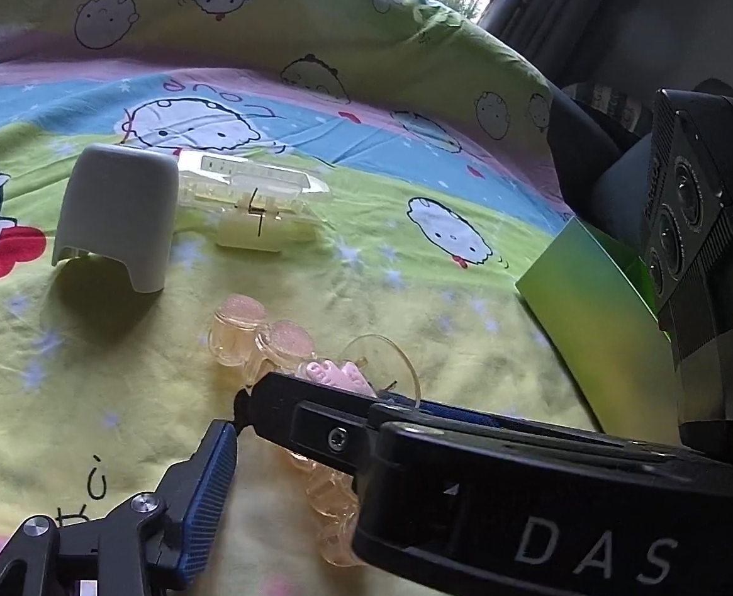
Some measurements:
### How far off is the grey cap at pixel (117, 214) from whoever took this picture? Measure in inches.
about 4.7 in

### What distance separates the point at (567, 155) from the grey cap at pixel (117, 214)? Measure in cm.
about 82.9 cm

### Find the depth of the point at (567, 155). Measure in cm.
about 70.4 cm

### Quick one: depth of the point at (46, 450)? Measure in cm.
about 8.5 cm

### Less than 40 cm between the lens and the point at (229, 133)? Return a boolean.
true

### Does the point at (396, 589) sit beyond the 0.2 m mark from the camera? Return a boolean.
false

